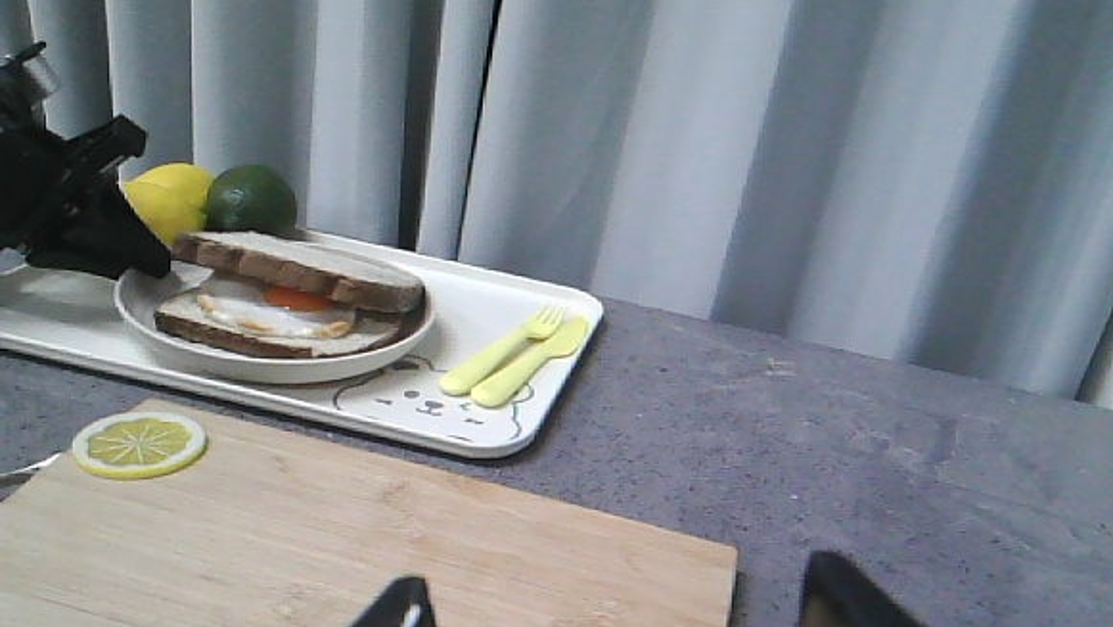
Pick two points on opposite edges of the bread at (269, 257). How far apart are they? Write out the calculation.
Physical size: about 16.1 cm
Edges: (180, 234), (423, 298)
Apparent size = sqrt((423 - 180)^2 + (298 - 234)^2) = 251 px
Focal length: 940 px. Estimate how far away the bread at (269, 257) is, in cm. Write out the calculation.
Distance from the camera = focal length * physical size / apparent size = 940 * 16.1 / 251 = 60.3 cm
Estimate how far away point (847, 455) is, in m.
0.617
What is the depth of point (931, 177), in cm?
72.5
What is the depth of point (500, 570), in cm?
42.9
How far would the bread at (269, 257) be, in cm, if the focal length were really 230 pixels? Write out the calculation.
Distance from the camera = focal length * physical size / apparent size = 230 * 16.1 / 251 = 14.8 cm
